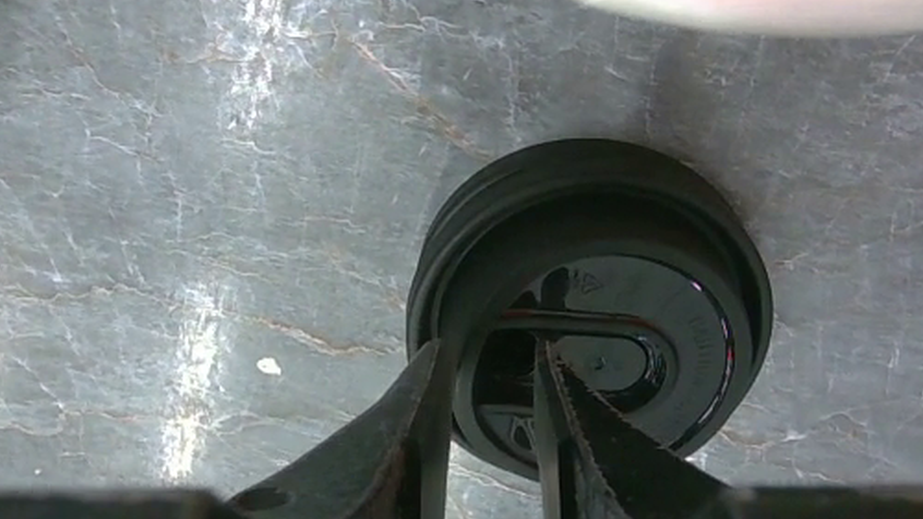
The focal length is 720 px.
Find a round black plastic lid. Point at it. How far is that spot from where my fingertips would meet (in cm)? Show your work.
Where the fingertips would meet: at (493, 359), depth: about 14.9 cm
Round black plastic lid: at (672, 257), depth: about 15.4 cm
Forward = object depth - fingertip depth = 15.4 - 14.9 = 0.5 cm
Right of the fingertips: about 3.8 cm
Down from the fingertips: about -2.1 cm
Straight-line distance = sqrt(forward^2 + right^2 + down^2) = sqrt(0.5^2 + 3.8^2 + (-2.1)^2) = 4.4 cm
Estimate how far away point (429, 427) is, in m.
0.116
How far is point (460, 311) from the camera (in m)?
0.164
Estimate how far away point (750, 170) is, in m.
0.171
